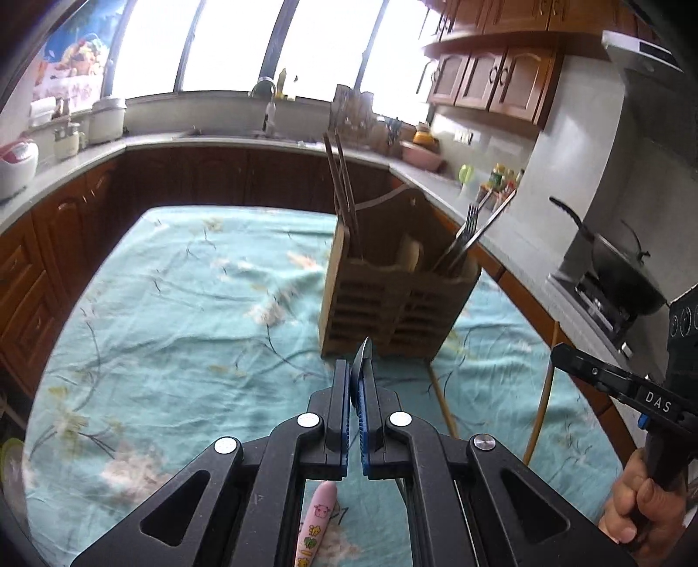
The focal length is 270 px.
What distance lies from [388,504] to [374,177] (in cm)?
128.6

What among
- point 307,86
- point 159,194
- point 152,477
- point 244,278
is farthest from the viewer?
point 307,86

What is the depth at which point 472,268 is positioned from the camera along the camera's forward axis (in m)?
0.283

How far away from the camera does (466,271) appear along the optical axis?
0.946ft

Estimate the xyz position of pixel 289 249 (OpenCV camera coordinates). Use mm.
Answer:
(-116, -81, 491)

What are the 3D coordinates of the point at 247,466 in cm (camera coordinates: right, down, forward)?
(-2.9, 4.8, 6.1)

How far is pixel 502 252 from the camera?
0.666 metres

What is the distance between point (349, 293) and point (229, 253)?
27.1 centimetres

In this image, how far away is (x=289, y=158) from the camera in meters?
1.044

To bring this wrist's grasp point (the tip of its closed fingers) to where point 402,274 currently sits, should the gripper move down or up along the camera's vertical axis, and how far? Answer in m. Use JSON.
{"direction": "up", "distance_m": 0.053}

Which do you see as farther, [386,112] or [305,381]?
[386,112]

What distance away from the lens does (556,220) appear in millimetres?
781

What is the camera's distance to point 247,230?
0.513m

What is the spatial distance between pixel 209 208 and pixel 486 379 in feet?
2.161

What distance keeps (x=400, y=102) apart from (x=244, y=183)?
3.939ft

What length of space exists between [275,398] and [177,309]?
0.182m

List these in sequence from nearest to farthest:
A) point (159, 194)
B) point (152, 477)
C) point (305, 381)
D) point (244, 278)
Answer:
point (152, 477) → point (305, 381) → point (244, 278) → point (159, 194)

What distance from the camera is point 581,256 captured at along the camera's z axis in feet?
2.165

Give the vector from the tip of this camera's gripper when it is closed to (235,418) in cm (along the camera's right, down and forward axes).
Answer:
(-11.1, 8.5, 9.5)

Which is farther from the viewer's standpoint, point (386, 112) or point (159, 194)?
point (386, 112)

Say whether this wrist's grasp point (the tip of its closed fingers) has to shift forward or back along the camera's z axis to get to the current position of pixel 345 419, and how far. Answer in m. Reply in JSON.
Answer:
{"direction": "back", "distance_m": 0.048}

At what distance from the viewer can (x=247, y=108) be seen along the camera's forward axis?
4.271 ft

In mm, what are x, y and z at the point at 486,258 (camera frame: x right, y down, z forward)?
(405, -106, 761)

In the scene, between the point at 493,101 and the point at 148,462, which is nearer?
the point at 148,462

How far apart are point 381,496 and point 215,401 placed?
0.596 feet

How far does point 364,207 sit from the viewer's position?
0.276 metres

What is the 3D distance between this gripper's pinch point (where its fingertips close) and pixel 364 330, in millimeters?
182
